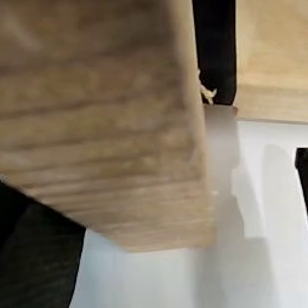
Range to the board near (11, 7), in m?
0.034 meters
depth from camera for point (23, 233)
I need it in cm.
6.7 centimeters
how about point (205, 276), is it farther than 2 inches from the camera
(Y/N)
Y
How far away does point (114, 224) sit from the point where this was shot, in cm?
8.3 centimeters
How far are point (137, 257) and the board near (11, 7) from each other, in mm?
90 millimeters
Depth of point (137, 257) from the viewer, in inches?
4.4 inches
